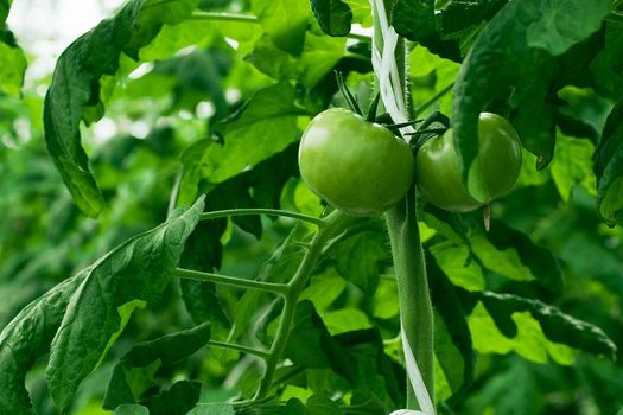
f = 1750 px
Q: depth of the tomato stem at 413,288
Measure in millimetres. No need to be exact.
A: 1048
Q: Tell which is farther away: the green tomato at 355,163 or the leaf stem at 294,293.
A: leaf stem
Q: Of the two, the point at 551,24 and the green leaf at 109,297, which is closest to the camera?
A: point at 551,24
Q: What distance separates the unripe tomato cluster at 395,168 from the camera in millimetres? No need to be exact.
A: 976
Q: which is deeper the point at 526,30 or the point at 76,343
A: point at 76,343
